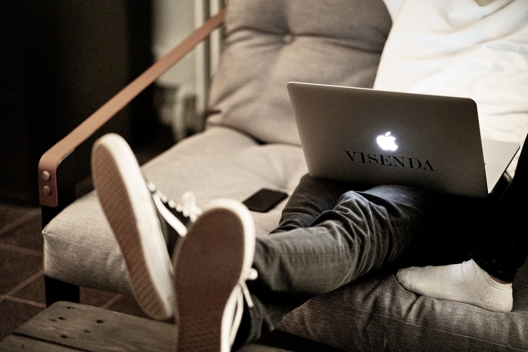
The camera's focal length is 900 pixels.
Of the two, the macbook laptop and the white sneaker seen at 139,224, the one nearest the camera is the white sneaker.
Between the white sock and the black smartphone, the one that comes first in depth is the white sock.
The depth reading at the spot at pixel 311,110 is 158 centimetres.
